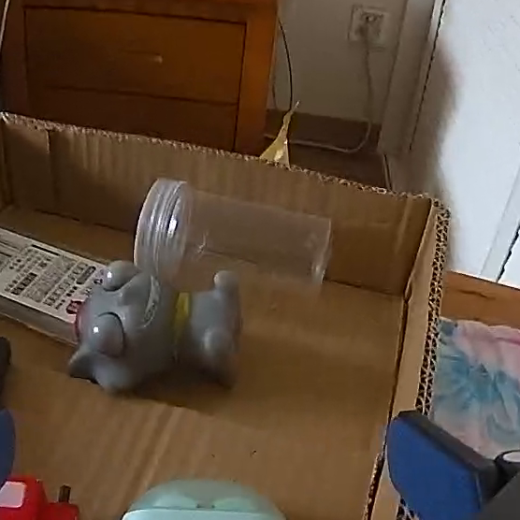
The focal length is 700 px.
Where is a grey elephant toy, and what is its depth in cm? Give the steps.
Pixel: (135, 325)
Edges: (77, 322), (238, 339)
Size in the image = √((238 − 77)² + (339 − 322)²) = 162 px
Actual size ≈ 6.9 cm
Depth = focal length × actual size / size in the image = 700 × 6.9 / 162 = 29.8 cm
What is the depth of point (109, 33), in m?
1.10
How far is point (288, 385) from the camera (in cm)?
30.7
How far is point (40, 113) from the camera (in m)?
1.21
